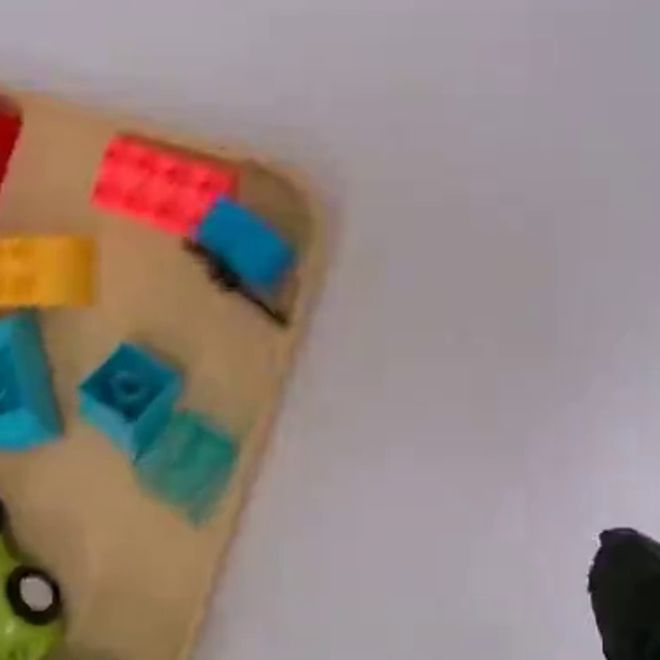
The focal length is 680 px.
Q: If the green car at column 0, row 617 were reflected across the gripper in the camera view, which side of the gripper would it end up on, right or left?
A. right B. left
A: A
Q: Splitting the photo into two halves along a vertical line through the gripper, is the green car missing from the right or left part?
A. left B. right
A: B
Q: Ranked by vertical place in the image, with rank 1 nearest the top edge, which of the green car or the blue block at column 0, row 356 has the higher-numbered rank?
A. the green car B. the blue block
A: A
